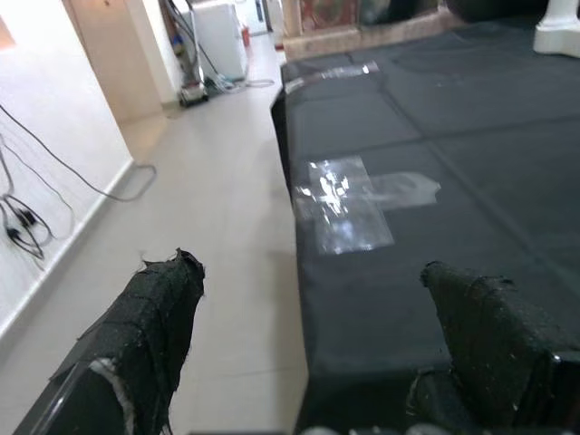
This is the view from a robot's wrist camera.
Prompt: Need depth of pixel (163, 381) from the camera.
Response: Roughly 0.077 m from the viewpoint.

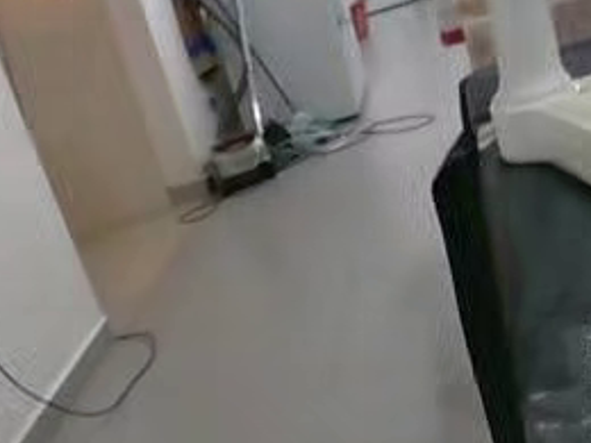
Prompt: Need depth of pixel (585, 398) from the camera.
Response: Roughly 0.336 m from the viewpoint.

